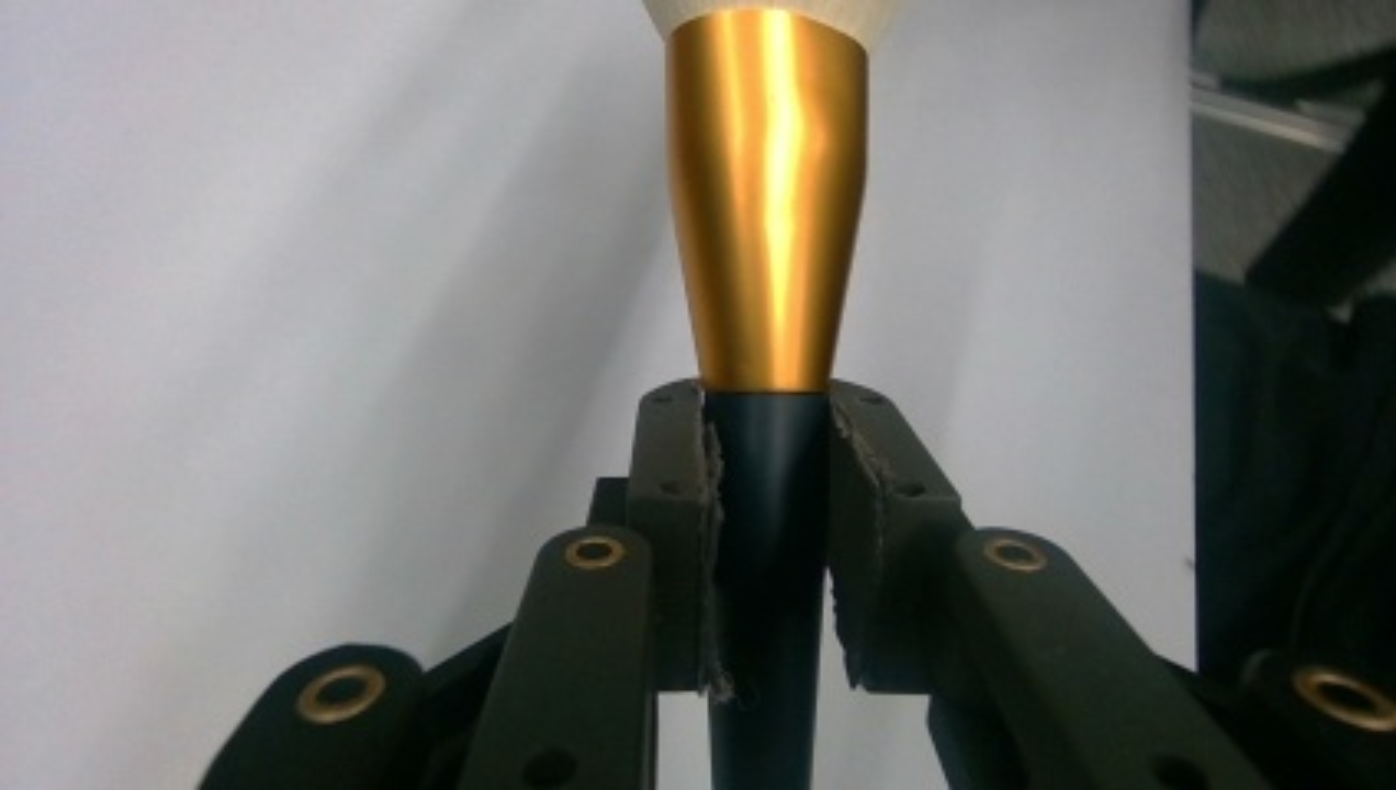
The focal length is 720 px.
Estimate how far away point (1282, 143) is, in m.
1.090
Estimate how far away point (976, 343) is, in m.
0.215
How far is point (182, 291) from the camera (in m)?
0.211
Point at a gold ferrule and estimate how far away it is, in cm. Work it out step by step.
Pixel: (768, 70)
Edges: (673, 200), (860, 200)
Apparent span = 860 - 673 = 187 px
True span ≈ 2.2 cm
Depth = focal length * true span / apparent span = 720 * 2.2 / 187 = 8.5 cm
